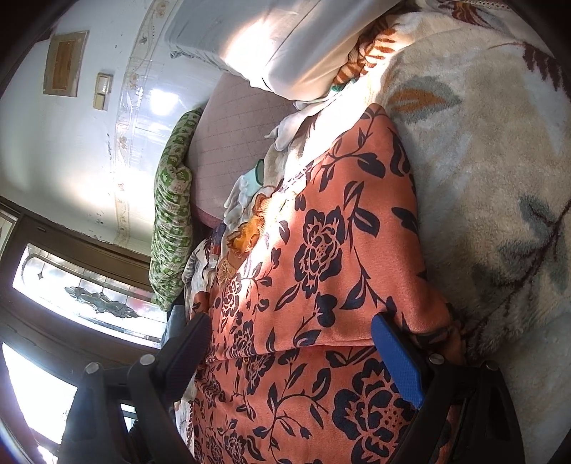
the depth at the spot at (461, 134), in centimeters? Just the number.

9.1

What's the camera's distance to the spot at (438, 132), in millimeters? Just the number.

106

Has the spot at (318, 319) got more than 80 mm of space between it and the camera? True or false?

True.

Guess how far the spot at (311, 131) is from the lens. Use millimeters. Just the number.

279

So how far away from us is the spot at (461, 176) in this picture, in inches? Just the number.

3.6

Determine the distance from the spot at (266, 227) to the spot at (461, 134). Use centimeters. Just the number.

25.5

